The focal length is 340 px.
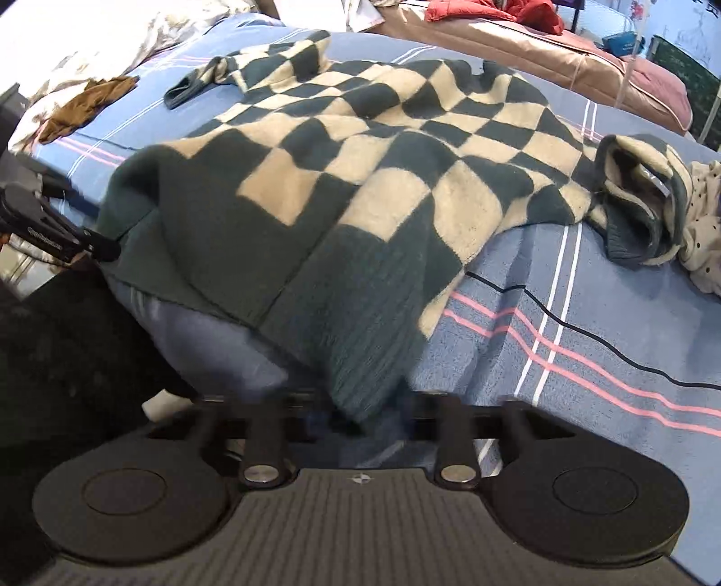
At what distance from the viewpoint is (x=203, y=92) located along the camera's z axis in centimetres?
42.2

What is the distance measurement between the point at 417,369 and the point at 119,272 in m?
0.246

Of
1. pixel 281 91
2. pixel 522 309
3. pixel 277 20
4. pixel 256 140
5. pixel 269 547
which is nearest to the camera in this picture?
pixel 269 547

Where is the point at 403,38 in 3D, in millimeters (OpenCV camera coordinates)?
(147, -1004, 1017)

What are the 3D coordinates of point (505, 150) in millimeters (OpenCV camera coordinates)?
(134, -140, 280)

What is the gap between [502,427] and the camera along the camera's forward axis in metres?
0.077

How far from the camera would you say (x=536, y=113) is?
297 mm

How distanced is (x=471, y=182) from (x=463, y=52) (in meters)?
1.122

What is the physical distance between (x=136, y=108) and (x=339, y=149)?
488mm

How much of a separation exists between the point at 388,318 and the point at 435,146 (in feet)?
0.402

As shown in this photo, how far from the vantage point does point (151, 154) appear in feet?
0.670

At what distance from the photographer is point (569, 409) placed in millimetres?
163

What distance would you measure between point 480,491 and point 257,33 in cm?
91.9

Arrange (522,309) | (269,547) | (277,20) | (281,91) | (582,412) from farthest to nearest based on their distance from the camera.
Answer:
(277,20) > (281,91) > (522,309) > (582,412) > (269,547)

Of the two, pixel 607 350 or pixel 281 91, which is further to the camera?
pixel 281 91

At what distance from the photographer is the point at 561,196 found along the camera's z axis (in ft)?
0.775

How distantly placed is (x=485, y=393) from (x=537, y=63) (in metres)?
1.174

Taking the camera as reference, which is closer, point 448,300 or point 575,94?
point 448,300

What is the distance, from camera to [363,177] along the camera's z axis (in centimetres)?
22.0

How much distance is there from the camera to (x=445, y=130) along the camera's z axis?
0.990ft

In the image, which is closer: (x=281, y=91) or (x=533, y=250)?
(x=533, y=250)

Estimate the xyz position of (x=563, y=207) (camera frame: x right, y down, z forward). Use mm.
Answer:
(163, -73, 234)

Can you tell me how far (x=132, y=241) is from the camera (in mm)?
235
